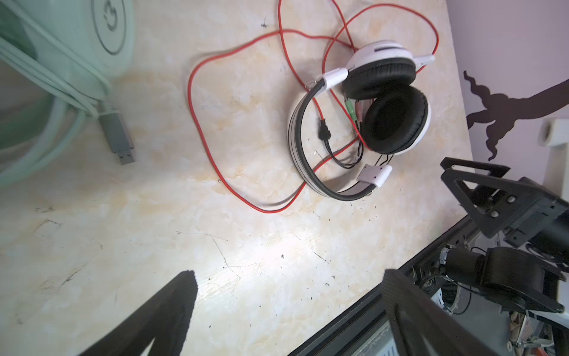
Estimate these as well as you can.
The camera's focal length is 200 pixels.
Q: From where the camera stands, is the spot at pixel (x=260, y=49) or the spot at pixel (x=375, y=20) closer?
A: the spot at pixel (x=260, y=49)
Q: From where the camera stands, is the spot at pixel (x=257, y=38) or the spot at pixel (x=177, y=225) closer?
A: the spot at pixel (x=177, y=225)
Q: From where the camera stands, is the spot at pixel (x=281, y=60) or the spot at pixel (x=414, y=190) closer?
A: the spot at pixel (x=281, y=60)
Q: Tell me the distance from the viewpoint to the spot at pixel (x=274, y=32).
A: about 0.281 m
Q: Give the 3D distance separating the spot at pixel (x=177, y=225) and the spot at pixel (x=375, y=20).
A: about 0.471 m
Q: Measure the straight-line distance from the spot at pixel (x=257, y=38) to the spot at pixel (x=414, y=190).
A: about 0.399 m
